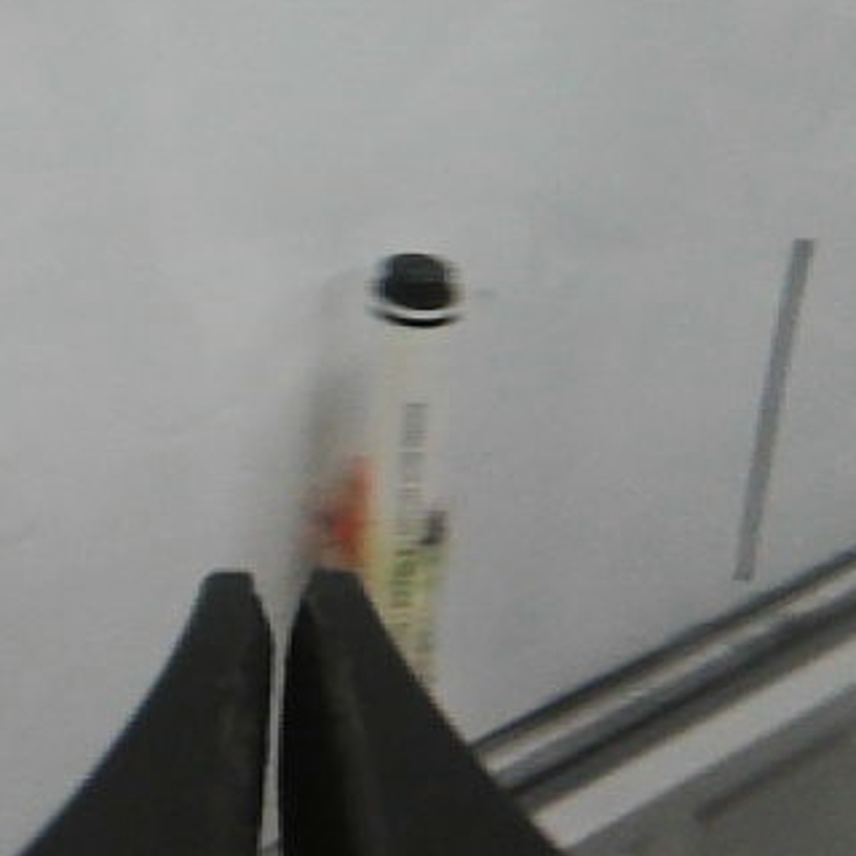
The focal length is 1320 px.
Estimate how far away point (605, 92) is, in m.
0.257
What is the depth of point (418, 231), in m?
0.247
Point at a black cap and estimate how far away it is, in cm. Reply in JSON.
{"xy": [418, 284], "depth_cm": 22.7}
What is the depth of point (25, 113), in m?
0.197
